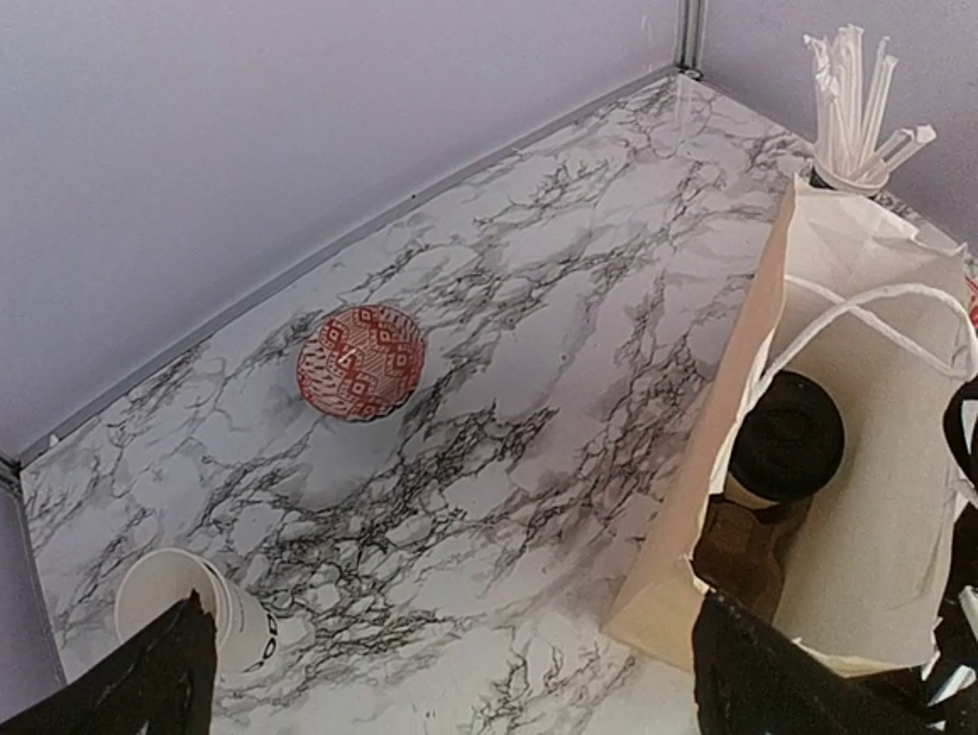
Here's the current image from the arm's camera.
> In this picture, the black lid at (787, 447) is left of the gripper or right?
Right.
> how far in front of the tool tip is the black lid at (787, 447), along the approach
7.5 inches.
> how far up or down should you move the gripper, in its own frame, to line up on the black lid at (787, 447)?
Down: 4.0 inches.
